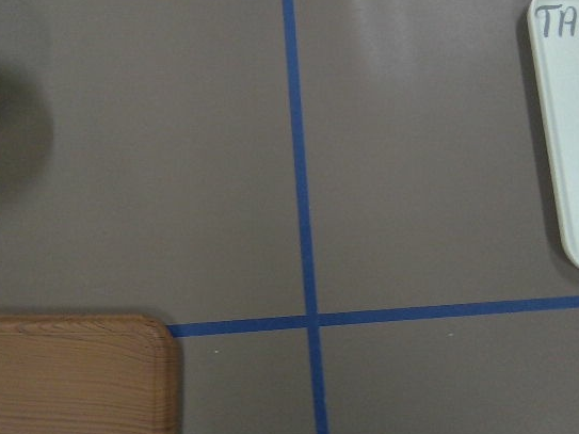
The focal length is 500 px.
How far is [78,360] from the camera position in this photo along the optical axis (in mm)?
383

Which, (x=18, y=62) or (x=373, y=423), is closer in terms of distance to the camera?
(x=373, y=423)

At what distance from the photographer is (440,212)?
417mm

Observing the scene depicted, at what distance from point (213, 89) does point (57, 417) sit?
28.5 centimetres

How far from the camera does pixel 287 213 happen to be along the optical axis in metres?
0.415

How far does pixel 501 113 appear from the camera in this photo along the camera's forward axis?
42.9cm

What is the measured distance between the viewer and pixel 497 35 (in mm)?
438

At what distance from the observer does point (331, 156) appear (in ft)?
1.384

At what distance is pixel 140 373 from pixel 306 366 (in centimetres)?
12.8

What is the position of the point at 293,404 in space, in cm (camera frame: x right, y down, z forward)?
(0.4, 14.9, 39.5)

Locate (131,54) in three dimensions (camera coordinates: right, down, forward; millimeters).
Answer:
(-135, -140, 431)

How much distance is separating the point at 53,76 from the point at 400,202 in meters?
0.313

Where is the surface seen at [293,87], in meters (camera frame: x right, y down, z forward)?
(0.004, -0.112, 0.430)

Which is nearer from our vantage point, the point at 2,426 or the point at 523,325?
the point at 2,426

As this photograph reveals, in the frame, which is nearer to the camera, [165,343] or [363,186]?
[165,343]

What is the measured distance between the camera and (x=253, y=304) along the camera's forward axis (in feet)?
1.328

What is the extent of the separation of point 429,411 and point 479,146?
0.225 m

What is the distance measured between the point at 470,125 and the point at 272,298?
227 mm

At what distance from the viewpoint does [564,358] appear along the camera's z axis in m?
0.402

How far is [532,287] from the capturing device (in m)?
0.409

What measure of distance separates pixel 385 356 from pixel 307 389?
0.068 metres
